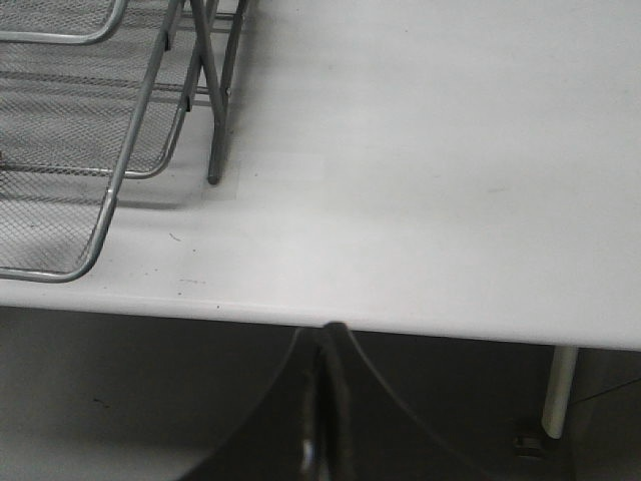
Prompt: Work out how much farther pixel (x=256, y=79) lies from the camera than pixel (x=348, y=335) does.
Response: 379 millimeters

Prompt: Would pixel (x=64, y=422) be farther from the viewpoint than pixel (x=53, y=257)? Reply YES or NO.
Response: YES

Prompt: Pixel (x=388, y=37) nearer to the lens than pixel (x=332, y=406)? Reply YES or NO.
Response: NO

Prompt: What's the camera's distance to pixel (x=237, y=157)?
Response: 442 millimeters

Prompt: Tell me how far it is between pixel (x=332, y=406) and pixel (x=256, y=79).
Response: 441 millimeters

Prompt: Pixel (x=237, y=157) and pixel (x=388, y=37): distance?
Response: 209 millimeters

